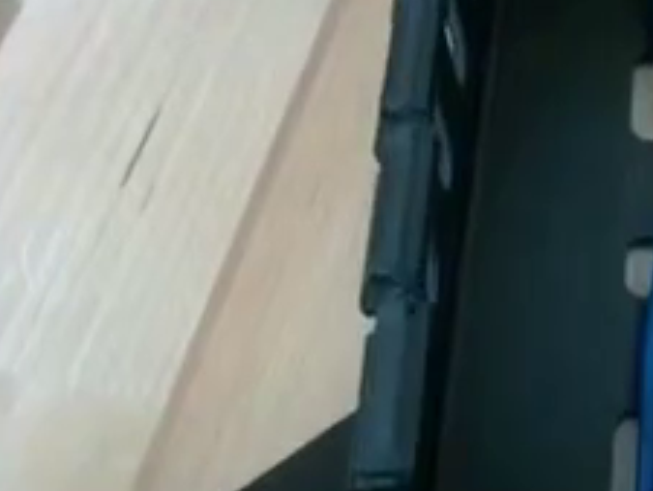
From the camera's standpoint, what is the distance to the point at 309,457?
0.09 m

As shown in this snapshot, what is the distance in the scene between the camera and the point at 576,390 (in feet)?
0.36

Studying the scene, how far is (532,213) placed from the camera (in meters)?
0.12

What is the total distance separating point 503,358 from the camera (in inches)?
4.51
